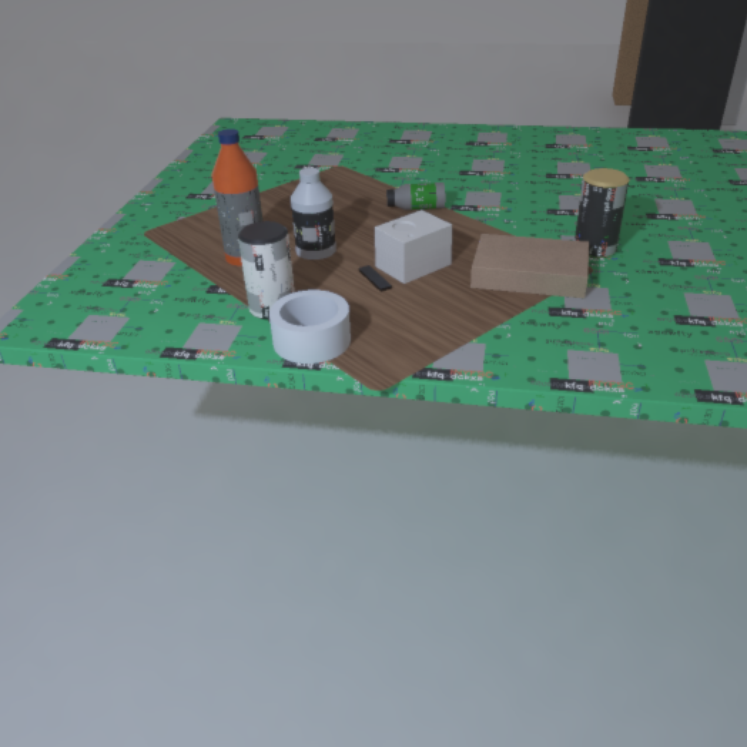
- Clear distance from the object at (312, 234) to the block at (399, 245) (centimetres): 8.3 centimetres
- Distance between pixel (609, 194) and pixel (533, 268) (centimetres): 16.4 centimetres
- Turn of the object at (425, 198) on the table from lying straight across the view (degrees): 2°
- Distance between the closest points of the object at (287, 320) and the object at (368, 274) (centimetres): 10.3 centimetres
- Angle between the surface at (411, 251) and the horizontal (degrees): 90°
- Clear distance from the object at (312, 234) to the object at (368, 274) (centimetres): 7.0 centimetres
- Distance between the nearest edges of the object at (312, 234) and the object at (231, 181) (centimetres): 4.6 centimetres
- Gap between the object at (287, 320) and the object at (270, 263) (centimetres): 2.0 centimetres
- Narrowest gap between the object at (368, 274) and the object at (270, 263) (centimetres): 12.2 centimetres
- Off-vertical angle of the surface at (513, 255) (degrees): 90°
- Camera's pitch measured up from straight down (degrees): 54°
